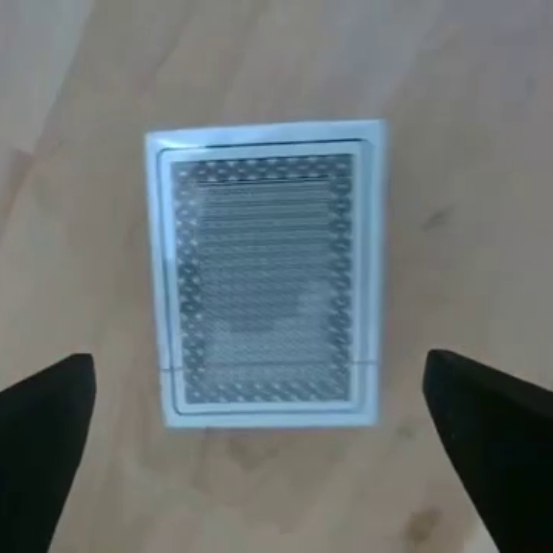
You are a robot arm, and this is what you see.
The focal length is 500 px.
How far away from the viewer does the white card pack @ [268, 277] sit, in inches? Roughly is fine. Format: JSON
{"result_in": 6}
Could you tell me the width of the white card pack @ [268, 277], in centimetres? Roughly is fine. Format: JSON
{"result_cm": 7}
